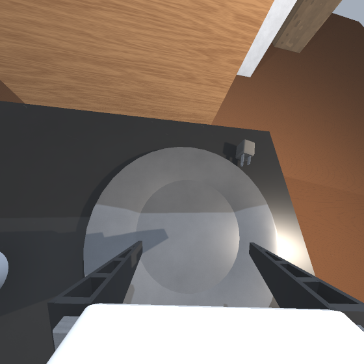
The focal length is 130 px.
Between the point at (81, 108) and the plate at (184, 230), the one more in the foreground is the plate at (184, 230).
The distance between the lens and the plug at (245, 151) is 230 millimeters.
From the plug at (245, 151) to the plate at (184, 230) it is 171 millimeters.
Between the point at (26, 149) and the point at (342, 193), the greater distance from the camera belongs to the point at (342, 193).
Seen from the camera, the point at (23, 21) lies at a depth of 330 millimeters.
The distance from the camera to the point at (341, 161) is 1259 millimeters.
